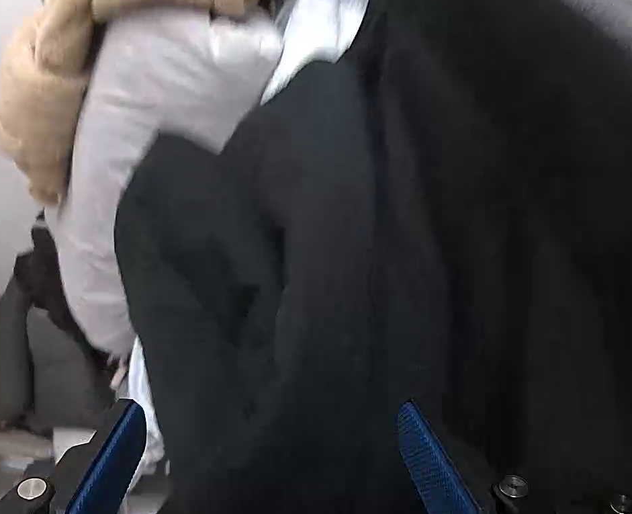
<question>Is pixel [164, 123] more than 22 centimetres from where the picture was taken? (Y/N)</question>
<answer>Y.</answer>
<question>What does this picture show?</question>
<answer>A gripper's view of a big, rumpled black cloth lying next to a pale pillow-like item and some tan fabric.</answer>
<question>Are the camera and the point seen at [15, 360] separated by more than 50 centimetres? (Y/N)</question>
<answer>Y.</answer>
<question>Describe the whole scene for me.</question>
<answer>A large piece of black fabric fills most of the view, with a pale pillow-like item and some fuzzy tan material at the upper left. Two blue-padded gripper fingers show at the bottom edge, and there are blurry dark items off to the left.</answer>
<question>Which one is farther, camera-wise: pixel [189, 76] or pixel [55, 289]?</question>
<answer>Pixel [55, 289].</answer>
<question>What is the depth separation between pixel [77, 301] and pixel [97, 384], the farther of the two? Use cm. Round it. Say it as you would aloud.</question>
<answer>Thirty-nine centimetres.</answer>
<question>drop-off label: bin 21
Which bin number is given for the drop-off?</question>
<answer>The drop-off is bin 21.</answer>
